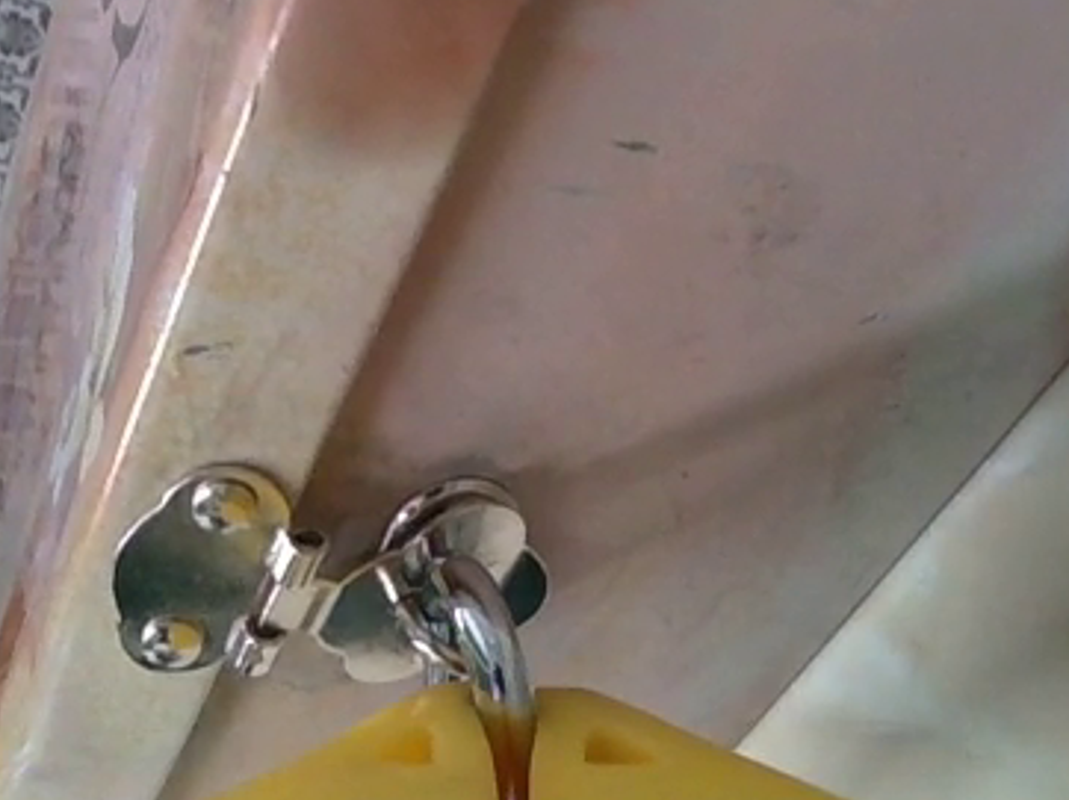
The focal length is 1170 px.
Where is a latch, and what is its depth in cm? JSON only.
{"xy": [220, 580], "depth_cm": 9.5}
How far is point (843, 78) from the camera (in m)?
0.084
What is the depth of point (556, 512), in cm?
10.5
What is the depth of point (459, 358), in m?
0.091
